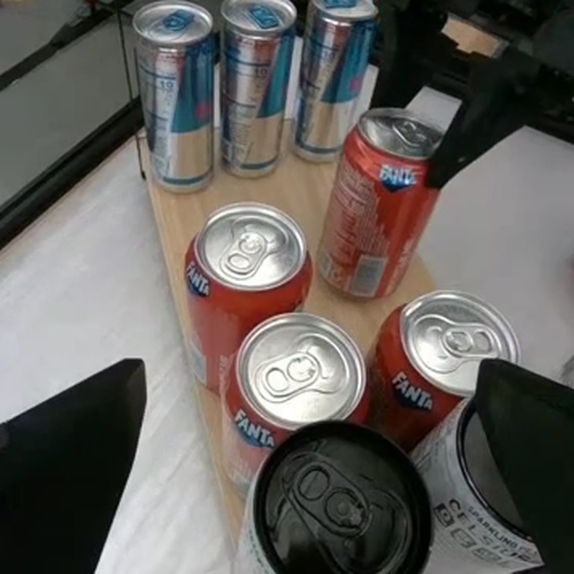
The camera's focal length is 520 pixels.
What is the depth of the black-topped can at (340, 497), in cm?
15.7
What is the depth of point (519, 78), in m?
0.243
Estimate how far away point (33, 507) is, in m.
0.065
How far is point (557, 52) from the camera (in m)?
0.215
